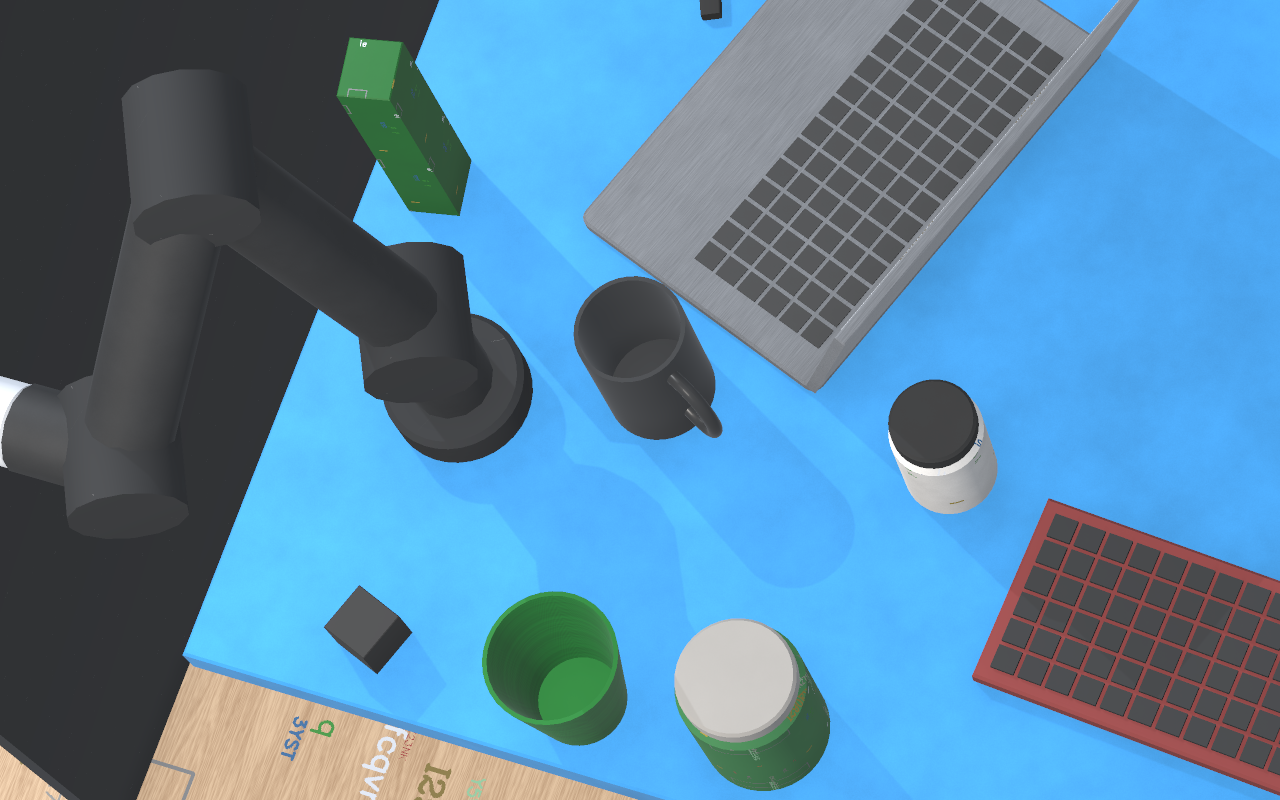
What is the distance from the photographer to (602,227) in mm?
2818

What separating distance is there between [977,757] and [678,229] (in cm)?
42.7

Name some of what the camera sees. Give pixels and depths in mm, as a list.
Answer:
- mug (646, 359): 2786 mm
- cube (368, 629): 2721 mm

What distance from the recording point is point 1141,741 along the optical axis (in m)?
2.620

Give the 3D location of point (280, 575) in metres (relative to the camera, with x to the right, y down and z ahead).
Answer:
(-0.244, 0.119, 2.787)

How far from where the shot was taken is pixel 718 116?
283.1 cm

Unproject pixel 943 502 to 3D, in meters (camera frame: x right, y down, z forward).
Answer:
(0.198, 0.067, 2.681)

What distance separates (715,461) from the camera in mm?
2754

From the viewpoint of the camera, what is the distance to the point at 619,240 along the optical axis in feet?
9.226

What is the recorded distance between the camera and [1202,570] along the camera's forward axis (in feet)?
8.671

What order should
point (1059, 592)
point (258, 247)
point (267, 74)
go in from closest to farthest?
point (258, 247), point (1059, 592), point (267, 74)

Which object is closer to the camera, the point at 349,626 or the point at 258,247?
the point at 258,247

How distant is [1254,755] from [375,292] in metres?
0.626

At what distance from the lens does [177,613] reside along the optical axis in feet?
11.791

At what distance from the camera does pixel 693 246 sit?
280.0cm

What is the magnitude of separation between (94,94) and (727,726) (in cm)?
89.8

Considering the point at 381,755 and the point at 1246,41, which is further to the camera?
the point at 381,755

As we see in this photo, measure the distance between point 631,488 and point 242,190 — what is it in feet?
1.543
